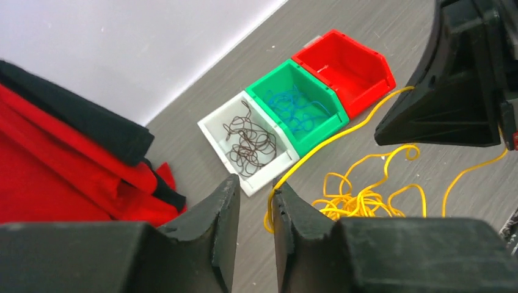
i wonder if the white plastic tray at column 233, row 109 is wider than 7.8 cm
yes
